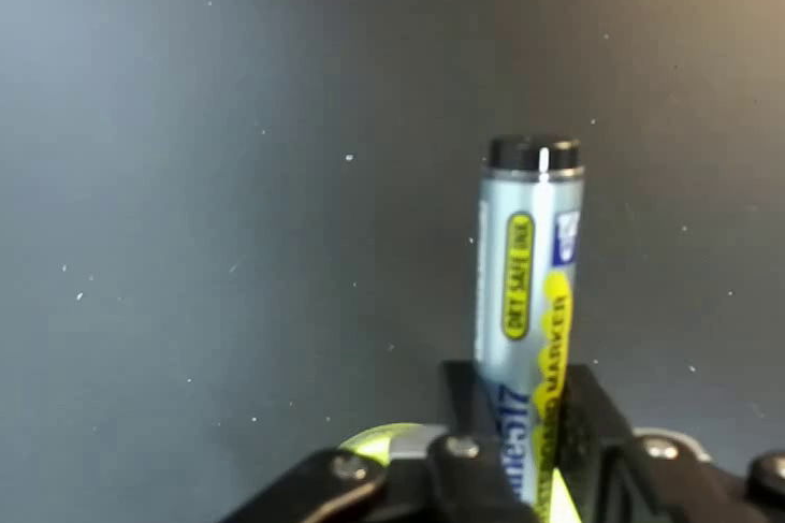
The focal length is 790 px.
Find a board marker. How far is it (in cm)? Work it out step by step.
Position in the image: (529, 301)
Edges: (474, 320), (570, 328)
Apparent span = √((570 - 474)² + (328 - 320)²) = 96 px
Real span ≈ 2.0 cm
Depth = focal length × real span / apparent span = 790 × 2.0 / 96 = 16.5 cm
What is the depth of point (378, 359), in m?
0.310
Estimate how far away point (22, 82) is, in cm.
31.6
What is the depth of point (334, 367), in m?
0.310
